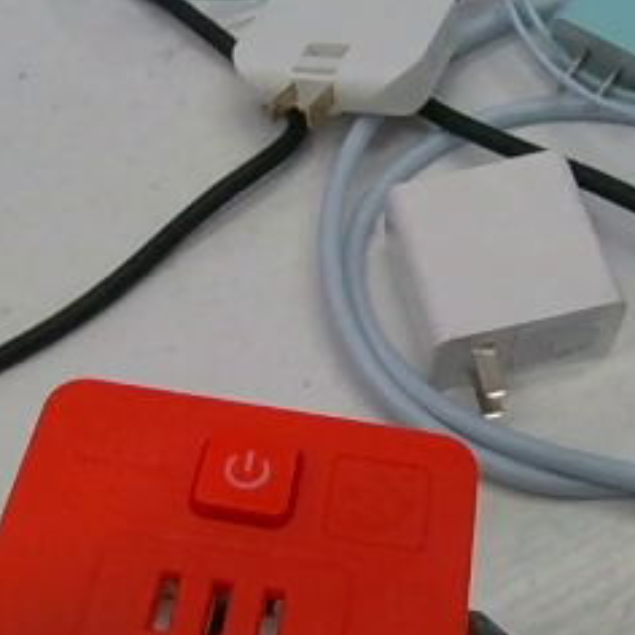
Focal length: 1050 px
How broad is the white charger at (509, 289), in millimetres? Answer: 54 mm
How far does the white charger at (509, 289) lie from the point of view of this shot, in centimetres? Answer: 28.7 cm
